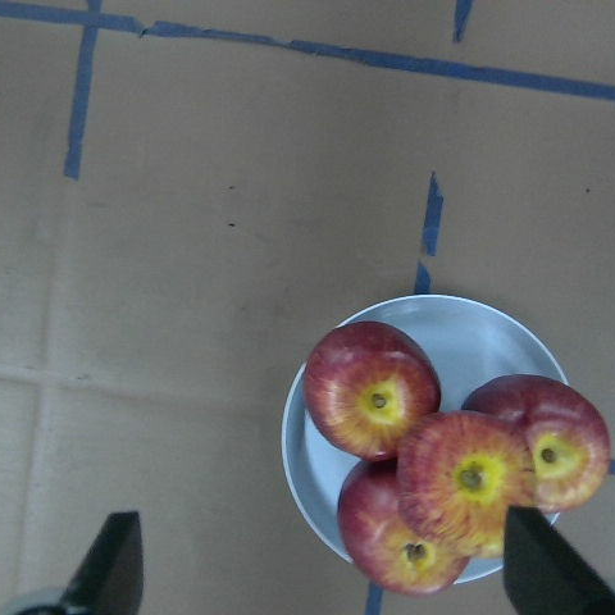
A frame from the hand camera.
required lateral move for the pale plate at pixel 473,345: right
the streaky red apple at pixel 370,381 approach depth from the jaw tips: 15.2 centimeters
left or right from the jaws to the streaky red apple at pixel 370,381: right
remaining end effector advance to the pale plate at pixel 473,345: 21.8 centimeters
